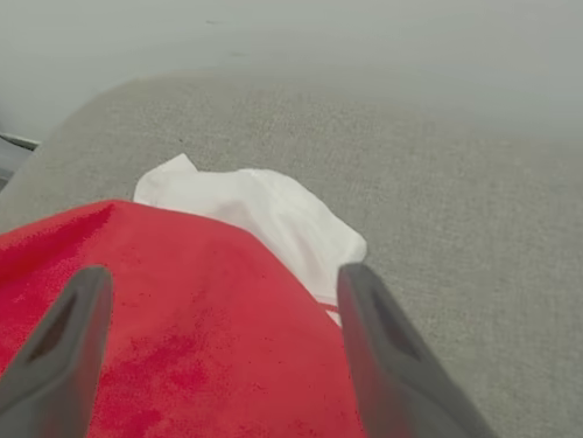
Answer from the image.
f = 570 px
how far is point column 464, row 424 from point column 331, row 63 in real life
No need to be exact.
467 millimeters
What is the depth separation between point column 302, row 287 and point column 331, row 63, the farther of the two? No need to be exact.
270 millimeters
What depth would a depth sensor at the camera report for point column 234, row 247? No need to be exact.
236 millimeters
